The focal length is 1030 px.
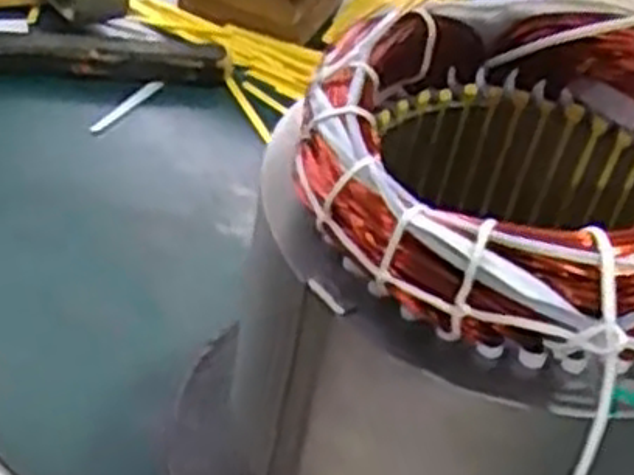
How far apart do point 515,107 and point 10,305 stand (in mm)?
231

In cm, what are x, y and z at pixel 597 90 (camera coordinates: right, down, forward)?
(9.2, -4.8, 35.0)

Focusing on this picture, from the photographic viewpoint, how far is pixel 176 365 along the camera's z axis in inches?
16.79

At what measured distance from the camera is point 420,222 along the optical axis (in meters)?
0.257

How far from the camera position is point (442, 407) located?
0.893 ft

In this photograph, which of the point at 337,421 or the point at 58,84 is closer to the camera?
the point at 337,421

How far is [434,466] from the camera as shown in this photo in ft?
0.971

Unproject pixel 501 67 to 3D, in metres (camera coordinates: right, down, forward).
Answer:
(0.061, -0.056, 0.349)

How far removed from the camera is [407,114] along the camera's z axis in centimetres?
34.5

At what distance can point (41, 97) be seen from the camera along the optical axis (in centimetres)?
55.5

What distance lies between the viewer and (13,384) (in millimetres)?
417

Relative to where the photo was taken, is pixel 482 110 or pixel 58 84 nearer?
pixel 482 110

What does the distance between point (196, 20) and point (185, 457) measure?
311 mm

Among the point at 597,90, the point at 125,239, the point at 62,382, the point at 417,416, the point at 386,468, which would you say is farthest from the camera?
the point at 125,239

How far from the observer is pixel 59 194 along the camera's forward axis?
497 mm

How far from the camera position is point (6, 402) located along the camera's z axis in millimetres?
409

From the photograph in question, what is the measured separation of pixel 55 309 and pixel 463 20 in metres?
0.217

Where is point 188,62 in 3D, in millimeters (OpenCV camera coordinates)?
(-72, -99, 579)

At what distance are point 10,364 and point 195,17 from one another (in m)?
0.273

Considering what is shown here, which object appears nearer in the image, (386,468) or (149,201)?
(386,468)

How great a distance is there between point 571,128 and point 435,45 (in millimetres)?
56

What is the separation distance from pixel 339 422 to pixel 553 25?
5.78 inches

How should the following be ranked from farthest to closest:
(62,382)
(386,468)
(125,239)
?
(125,239)
(62,382)
(386,468)
